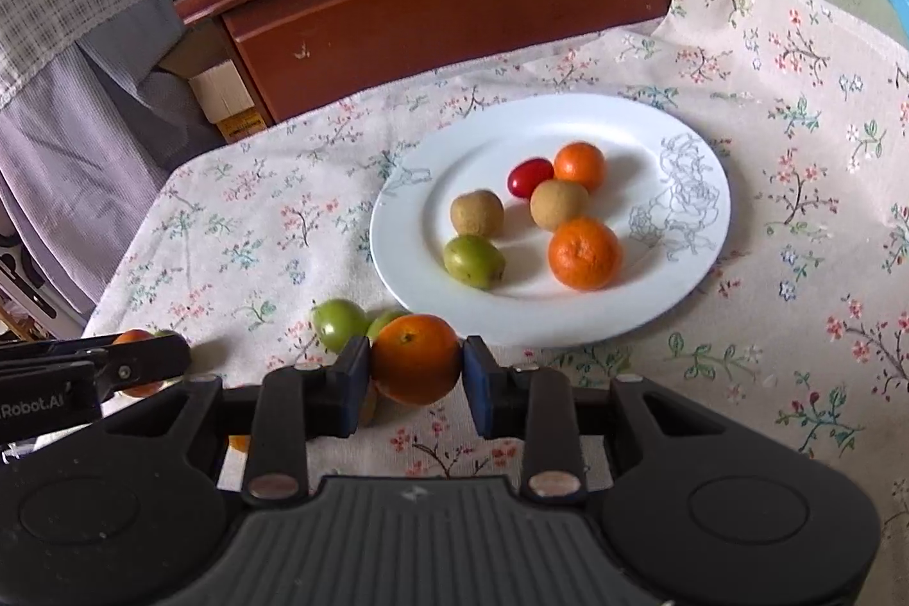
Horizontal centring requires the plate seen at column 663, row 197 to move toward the left.
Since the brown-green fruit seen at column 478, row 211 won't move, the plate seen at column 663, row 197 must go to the left in the image to meet it.
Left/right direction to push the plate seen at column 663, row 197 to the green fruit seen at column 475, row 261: left.
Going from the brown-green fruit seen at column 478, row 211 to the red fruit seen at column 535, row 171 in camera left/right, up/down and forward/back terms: 35 millimeters right, 24 millimeters up and 19 millimeters forward.
